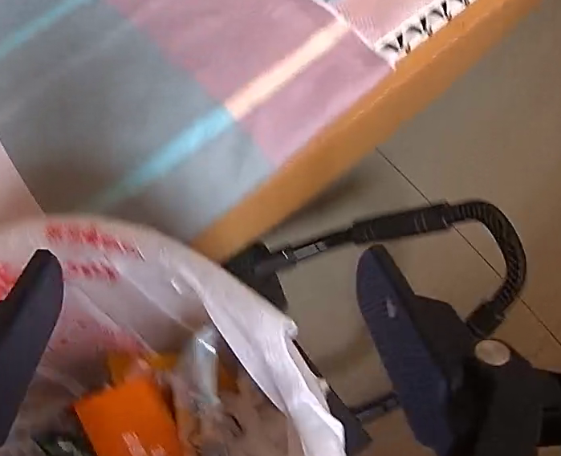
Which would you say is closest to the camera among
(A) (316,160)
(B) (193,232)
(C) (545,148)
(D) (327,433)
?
(D) (327,433)

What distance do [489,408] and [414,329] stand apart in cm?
2.6

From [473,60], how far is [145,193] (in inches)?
15.19

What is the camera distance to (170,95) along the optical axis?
374 millimetres

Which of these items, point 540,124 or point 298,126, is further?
point 540,124

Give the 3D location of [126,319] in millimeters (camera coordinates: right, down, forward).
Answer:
(-107, 69, 339)

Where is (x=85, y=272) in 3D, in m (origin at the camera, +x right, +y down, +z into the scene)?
(-0.116, 0.030, 0.282)

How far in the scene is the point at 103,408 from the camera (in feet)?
1.05

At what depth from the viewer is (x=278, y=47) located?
390 millimetres

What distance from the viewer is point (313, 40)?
39.3cm

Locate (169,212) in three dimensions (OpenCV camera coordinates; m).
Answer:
(-0.079, -0.010, 0.348)

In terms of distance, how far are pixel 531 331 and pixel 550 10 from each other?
26.88 inches

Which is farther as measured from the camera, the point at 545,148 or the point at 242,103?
the point at 545,148

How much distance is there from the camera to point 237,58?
0.39 m

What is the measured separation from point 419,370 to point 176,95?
0.33m

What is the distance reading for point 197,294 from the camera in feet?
0.77

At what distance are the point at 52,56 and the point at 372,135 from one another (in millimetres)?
301

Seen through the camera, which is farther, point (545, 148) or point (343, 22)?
point (545, 148)

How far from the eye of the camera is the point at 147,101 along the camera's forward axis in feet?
1.22

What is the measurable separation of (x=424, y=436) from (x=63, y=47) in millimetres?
432

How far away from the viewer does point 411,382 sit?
95 mm

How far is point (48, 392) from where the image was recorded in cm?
38.0

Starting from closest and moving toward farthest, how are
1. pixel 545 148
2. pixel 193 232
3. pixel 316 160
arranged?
pixel 193 232
pixel 316 160
pixel 545 148
